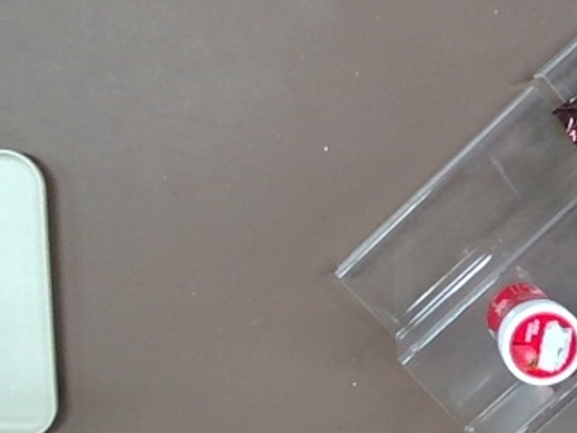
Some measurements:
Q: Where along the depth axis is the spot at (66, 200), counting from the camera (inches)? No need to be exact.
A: 25
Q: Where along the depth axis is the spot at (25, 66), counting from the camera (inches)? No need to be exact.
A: 25
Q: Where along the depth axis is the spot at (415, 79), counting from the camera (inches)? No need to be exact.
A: 23
